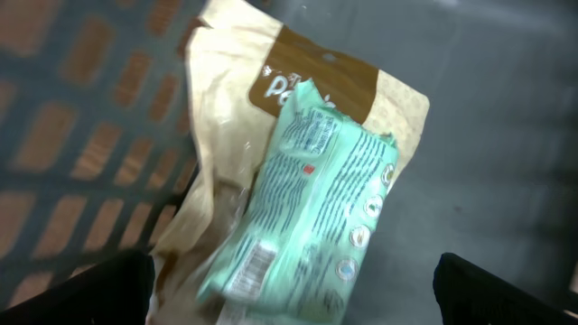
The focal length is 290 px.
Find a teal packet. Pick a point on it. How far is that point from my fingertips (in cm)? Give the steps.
Where the fingertips would meet: at (287, 266), depth ≈ 9.5 cm
Teal packet: at (284, 271), depth ≈ 14.7 cm
Ahead = object depth - fingertip depth = 14.7 - 9.5 = 5.2 cm
Right of the fingertips ≈ -0.2 cm
Down from the fingertips ≈ 2.1 cm
Total distance = √(ahead² + right² + down²) = √(5.2² + (-0.2)² + 2.1²) = 5.6 cm
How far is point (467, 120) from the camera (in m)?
0.197
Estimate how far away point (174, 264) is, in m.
0.158
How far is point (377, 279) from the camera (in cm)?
18.9
